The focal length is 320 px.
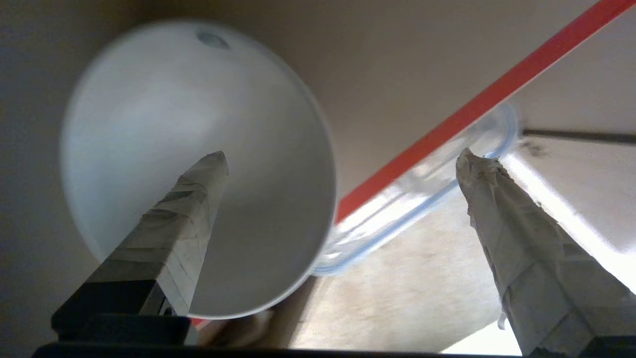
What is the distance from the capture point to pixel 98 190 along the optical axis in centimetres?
14.8

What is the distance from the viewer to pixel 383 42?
0.537 feet

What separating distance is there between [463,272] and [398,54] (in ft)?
2.04

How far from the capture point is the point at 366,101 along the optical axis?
171 millimetres

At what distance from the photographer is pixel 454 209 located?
651 millimetres

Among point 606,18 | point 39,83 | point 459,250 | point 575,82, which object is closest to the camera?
point 606,18

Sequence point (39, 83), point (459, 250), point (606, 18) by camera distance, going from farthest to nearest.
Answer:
point (459, 250) > point (39, 83) > point (606, 18)

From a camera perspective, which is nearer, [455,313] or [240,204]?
[240,204]

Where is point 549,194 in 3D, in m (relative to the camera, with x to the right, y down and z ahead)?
(0.420, 0.024, 0.572)

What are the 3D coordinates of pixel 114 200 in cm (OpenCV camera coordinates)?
(-9.8, 0.9, 15.3)

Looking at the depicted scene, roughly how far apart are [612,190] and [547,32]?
305 millimetres

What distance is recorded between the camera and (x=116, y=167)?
0.512 feet

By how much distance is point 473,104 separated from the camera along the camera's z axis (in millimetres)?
155

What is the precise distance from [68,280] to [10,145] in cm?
10.3

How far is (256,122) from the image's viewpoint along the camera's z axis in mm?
156

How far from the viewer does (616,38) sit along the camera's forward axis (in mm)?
194

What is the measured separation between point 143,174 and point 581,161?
0.43m

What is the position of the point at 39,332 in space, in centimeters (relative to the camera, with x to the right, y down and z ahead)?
(-22.1, 12.0, 24.9)

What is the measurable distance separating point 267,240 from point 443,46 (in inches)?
5.03

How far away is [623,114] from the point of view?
0.770 ft

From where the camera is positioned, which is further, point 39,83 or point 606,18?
point 39,83

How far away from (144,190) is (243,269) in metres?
0.07

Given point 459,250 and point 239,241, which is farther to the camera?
point 459,250
